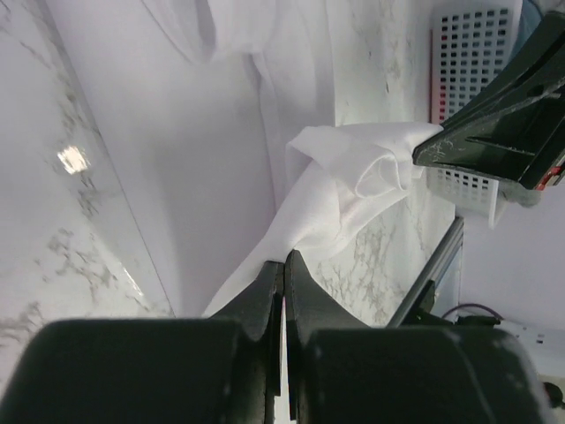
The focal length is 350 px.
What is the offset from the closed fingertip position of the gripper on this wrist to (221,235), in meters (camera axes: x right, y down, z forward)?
(-0.046, -0.003, 0.101)

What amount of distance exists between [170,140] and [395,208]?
35.8 cm

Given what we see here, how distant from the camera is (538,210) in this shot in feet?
2.28

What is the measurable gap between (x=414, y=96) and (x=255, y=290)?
440 mm

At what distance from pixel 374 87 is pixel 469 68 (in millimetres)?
149

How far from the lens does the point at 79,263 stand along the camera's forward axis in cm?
18.0

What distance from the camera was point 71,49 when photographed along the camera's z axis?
0.16 m

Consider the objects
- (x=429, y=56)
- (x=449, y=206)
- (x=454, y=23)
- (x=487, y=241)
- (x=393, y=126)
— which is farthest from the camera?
(x=487, y=241)

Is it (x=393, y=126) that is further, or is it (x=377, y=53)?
(x=377, y=53)

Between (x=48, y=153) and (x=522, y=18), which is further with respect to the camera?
(x=522, y=18)

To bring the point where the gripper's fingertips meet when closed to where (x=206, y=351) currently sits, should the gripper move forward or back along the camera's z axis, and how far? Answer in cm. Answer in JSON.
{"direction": "back", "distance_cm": 11.7}

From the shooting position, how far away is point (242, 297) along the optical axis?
0.09 meters

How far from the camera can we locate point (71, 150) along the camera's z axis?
166mm

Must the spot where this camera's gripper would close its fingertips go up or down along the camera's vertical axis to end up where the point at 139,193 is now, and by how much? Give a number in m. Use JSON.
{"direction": "up", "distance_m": 0.030}

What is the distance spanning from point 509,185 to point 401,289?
0.23 meters

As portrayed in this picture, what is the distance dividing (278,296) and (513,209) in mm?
794

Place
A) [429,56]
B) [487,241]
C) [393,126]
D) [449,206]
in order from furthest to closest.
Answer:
[487,241] > [449,206] > [429,56] > [393,126]

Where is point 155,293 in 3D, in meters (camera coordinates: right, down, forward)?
(-0.083, 0.051, 0.218)

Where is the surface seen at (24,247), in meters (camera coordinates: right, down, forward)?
(-0.123, 0.016, 0.159)

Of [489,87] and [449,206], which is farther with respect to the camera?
[449,206]

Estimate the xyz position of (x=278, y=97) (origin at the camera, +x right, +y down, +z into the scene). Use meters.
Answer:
(-0.007, -0.089, 0.265)

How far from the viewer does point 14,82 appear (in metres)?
0.14

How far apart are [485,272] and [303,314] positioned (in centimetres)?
91.1

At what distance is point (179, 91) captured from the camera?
8.00 inches

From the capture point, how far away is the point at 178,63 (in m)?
0.20

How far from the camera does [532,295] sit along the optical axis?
78.8 cm

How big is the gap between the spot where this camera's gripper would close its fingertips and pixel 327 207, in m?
0.03
